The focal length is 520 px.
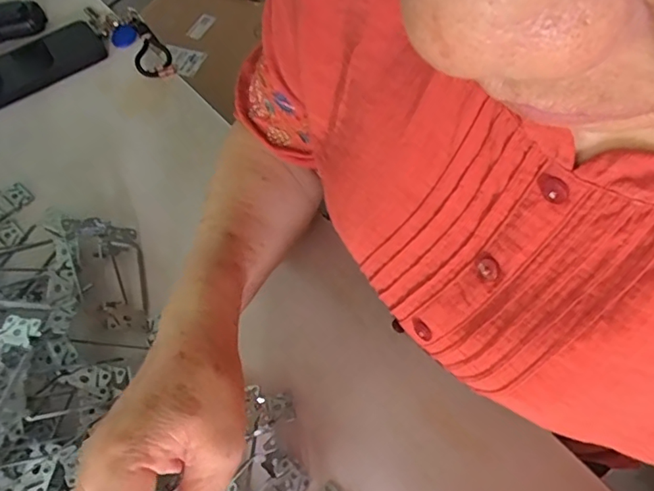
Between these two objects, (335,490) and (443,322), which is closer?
(443,322)

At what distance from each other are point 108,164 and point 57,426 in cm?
27.6

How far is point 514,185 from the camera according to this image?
0.250 metres

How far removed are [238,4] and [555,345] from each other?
1218mm

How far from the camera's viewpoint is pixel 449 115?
0.842ft

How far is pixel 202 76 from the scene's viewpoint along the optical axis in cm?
112.2

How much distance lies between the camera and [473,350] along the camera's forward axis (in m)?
0.287

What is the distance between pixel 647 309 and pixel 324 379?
0.243 metres

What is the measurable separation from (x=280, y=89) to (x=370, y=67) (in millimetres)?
102

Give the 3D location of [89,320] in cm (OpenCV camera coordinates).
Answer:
(-19.8, 6.2, 42.9)

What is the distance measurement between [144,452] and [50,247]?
0.276 m

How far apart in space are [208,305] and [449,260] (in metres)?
0.141

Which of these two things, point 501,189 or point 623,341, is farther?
point 501,189

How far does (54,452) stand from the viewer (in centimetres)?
35.3

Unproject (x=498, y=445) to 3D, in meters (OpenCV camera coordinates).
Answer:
(0.121, 0.141, 0.364)

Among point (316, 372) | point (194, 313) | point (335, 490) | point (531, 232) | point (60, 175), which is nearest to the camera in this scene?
point (531, 232)

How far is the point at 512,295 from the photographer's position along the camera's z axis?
0.874 feet

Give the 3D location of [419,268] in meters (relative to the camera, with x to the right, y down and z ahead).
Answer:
(0.054, 0.014, 0.301)

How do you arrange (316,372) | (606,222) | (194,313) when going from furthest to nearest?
(316,372) > (194,313) > (606,222)

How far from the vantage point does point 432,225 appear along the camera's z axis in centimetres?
28.9

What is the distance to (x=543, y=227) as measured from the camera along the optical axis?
9.76 inches

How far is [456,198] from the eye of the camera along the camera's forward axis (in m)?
0.276

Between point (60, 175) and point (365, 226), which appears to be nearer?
point (365, 226)
